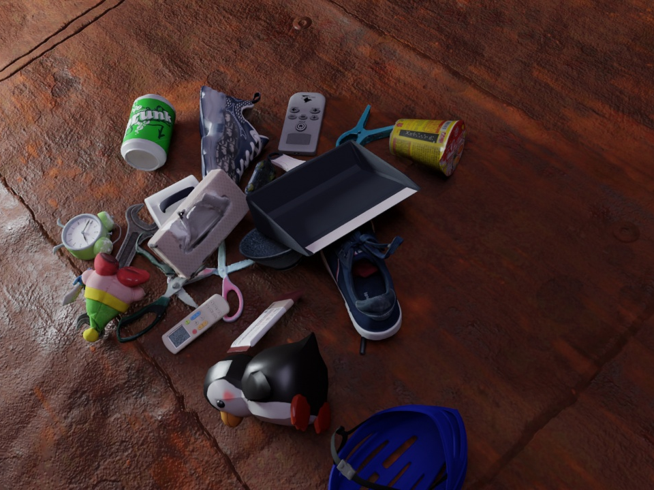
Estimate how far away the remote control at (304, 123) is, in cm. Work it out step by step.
Opposite edges: (310, 92), (296, 154)
Actual span across the view ≈ 12.7 cm
Apparent span = √((310 − 296)² + (154 − 92)²) = 64 px
Focal length ≈ 630 px
Distance = focal length × actual span / apparent span = 630 × 12.7 / 64 = 125.0 cm
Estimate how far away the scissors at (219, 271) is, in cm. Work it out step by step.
Opposite edges: (193, 276), (239, 317)
Actual span across the view ≈ 10.8 cm
Apparent span = √((239 − 193)² + (317 − 276)²) = 62 px
Distance = focal length × actual span / apparent span = 630 × 10.8 / 62 = 109.7 cm
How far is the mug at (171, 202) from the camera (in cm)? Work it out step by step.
Opposite edges: (148, 210), (198, 182)
Actual span across the view ≈ 10.4 cm
Apparent span = √((198 − 148)² + (210 − 182)²) = 57 px
Distance = focal length × actual span / apparent span = 630 × 10.4 / 57 = 114.9 cm
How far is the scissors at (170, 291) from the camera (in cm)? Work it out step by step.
Opposite edges: (146, 252), (120, 342)
Actual span across the view ≈ 16.5 cm
Apparent span = √((146 − 120)² + (342 − 252)²) = 94 px
Distance = focal length × actual span / apparent span = 630 × 16.5 / 94 = 110.6 cm
